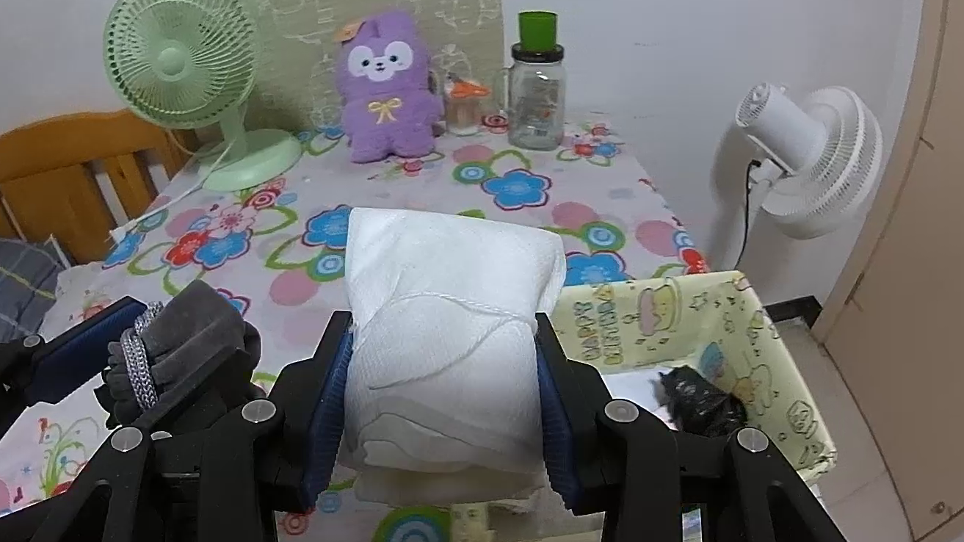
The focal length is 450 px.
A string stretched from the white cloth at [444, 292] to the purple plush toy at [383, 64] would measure 0.544 m.
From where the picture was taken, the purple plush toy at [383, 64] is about 0.600 m away.
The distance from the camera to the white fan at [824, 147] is 0.537 m.
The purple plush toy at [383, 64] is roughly 0.123 m across.
